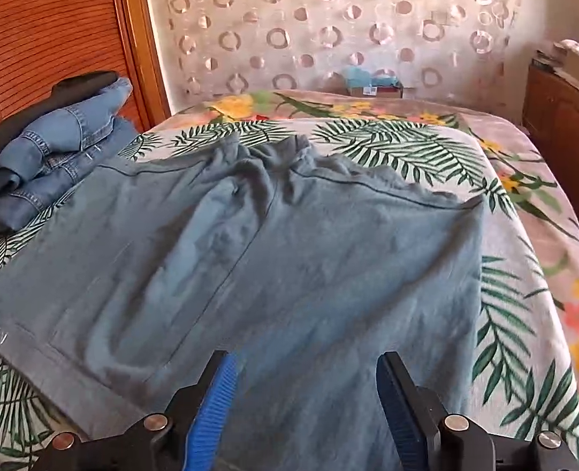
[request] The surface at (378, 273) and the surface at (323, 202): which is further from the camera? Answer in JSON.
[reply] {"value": "surface at (323, 202)"}
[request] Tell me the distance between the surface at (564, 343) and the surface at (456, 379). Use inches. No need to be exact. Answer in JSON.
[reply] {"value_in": 3}
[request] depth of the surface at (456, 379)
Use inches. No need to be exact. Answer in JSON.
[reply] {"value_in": 5}
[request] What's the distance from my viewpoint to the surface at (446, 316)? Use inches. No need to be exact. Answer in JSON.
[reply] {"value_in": 6}
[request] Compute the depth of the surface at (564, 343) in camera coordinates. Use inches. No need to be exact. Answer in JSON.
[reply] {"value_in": 5}
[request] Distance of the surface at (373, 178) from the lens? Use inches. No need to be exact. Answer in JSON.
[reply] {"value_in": 11}
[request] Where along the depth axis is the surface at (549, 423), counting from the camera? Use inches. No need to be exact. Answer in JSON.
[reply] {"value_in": 4}
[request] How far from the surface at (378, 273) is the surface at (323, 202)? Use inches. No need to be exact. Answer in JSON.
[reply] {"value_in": 3}
